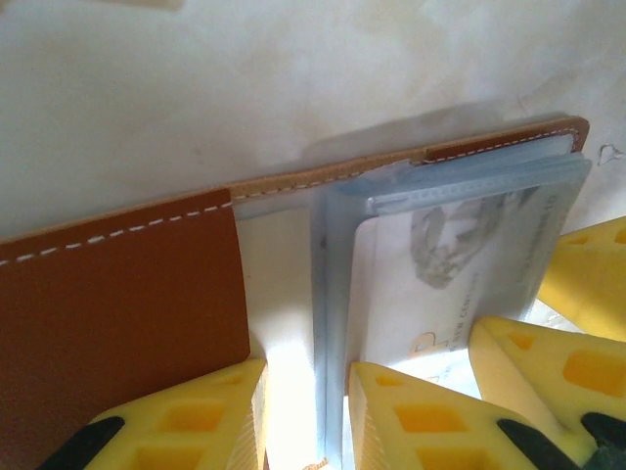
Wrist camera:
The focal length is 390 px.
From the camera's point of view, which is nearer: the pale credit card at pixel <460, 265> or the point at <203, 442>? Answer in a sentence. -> That would be the point at <203, 442>.
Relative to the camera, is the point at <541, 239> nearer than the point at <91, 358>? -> no
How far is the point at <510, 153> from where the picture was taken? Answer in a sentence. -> Its depth is about 90 mm.
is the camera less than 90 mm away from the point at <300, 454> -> no
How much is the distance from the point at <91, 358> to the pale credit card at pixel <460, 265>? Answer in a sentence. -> It's about 77 mm.
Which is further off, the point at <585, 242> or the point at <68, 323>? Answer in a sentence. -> The point at <585, 242> sits farther back.
